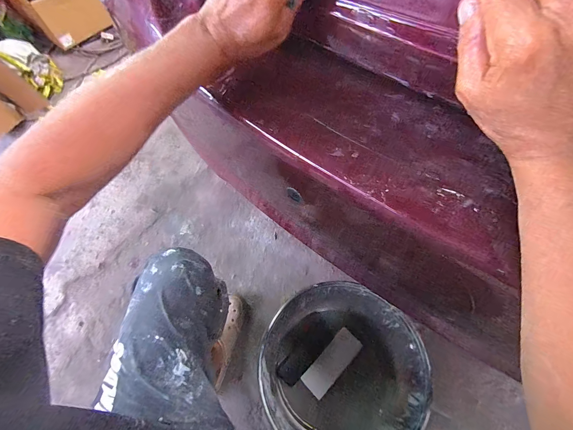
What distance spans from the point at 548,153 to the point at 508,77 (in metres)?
0.06

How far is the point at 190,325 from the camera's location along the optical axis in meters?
0.45

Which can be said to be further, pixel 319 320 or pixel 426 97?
pixel 319 320

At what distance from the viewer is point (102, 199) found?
3.332 feet

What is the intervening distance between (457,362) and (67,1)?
6.437 feet

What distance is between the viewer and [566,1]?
151mm

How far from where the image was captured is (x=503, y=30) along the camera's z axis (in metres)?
0.17

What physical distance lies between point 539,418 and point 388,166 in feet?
0.69

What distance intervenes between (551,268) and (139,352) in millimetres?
486

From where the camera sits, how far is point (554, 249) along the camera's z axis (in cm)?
18.5

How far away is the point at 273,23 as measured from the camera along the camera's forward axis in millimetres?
267

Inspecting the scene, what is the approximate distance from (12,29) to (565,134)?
1992mm

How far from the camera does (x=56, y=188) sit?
260mm

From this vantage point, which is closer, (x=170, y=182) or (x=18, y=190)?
(x=18, y=190)

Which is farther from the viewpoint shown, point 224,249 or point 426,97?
point 224,249

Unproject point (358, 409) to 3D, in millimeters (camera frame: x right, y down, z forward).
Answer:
(155, 421, 611)

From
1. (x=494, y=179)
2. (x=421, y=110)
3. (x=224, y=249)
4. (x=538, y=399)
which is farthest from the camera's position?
(x=224, y=249)

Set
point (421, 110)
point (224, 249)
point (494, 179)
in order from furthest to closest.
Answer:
point (224, 249) > point (421, 110) > point (494, 179)

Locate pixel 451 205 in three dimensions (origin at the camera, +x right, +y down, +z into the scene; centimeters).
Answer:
(14.4, -0.8, 24.5)

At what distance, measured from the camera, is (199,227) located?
987 millimetres

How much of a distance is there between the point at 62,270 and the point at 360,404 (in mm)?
957

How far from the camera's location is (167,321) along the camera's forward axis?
0.43m

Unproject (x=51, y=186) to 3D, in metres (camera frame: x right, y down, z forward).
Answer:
(-0.214, -0.026, 0.257)
